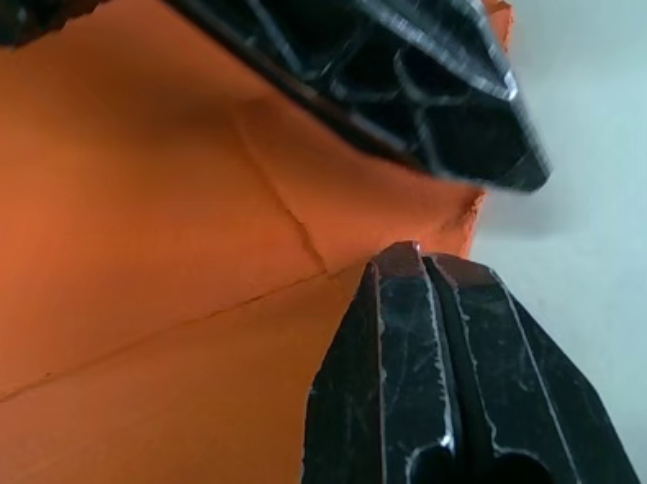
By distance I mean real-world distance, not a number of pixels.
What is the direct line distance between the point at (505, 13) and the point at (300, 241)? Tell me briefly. Around 3.1 inches, point to point.
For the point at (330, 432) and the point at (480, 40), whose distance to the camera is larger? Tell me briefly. The point at (480, 40) is deeper.
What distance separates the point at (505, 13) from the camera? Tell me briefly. 5.7 inches, roughly.
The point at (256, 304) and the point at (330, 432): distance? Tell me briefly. Somewhere around 1.7 inches.
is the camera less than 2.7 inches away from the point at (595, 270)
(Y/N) N
